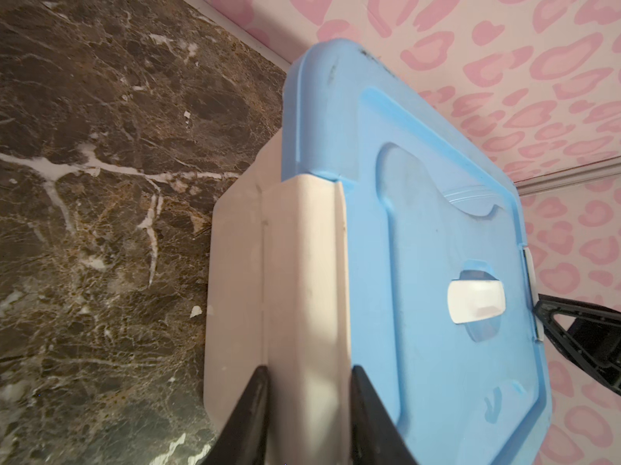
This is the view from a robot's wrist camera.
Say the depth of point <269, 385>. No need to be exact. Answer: ~9 cm
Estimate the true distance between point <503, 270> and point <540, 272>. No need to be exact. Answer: ~60 cm
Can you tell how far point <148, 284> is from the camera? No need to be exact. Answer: ~21 cm
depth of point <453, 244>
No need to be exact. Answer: ~18 cm
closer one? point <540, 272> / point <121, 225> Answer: point <121, 225>
